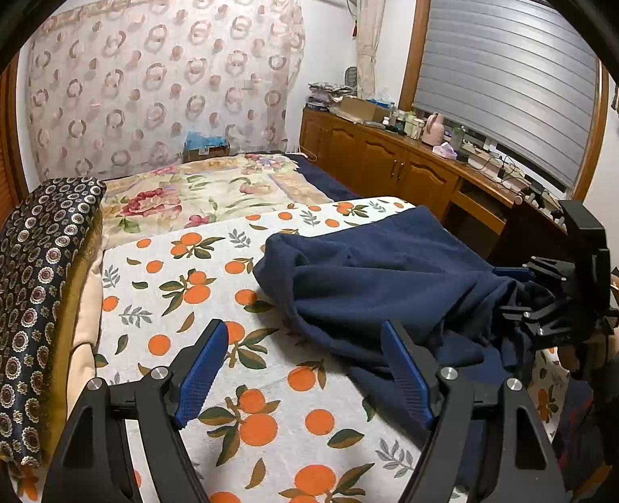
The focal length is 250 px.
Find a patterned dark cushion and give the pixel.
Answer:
[33, 281]

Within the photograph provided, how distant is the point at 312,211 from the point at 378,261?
0.152 metres

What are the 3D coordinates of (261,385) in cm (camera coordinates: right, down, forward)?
(-3.7, 10.2, 16.7)

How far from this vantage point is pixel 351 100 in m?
1.664

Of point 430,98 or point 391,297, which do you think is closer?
point 391,297

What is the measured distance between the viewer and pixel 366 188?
1725 millimetres

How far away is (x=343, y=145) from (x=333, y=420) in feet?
6.254

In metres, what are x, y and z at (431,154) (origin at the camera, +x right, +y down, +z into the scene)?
(0.716, -0.576, 1.248)

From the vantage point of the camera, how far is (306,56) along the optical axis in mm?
1688

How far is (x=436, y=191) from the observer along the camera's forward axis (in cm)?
127.0

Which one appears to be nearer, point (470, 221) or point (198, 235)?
point (198, 235)

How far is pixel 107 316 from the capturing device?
0.574ft

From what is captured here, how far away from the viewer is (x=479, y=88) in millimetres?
1136

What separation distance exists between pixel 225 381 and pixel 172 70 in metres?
2.011

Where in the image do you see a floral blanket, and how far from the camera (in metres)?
[198,192], 0.947 metres

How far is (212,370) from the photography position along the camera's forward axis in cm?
8.8

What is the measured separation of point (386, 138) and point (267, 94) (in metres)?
1.068

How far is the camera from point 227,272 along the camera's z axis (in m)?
0.252

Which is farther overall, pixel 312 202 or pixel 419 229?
pixel 312 202
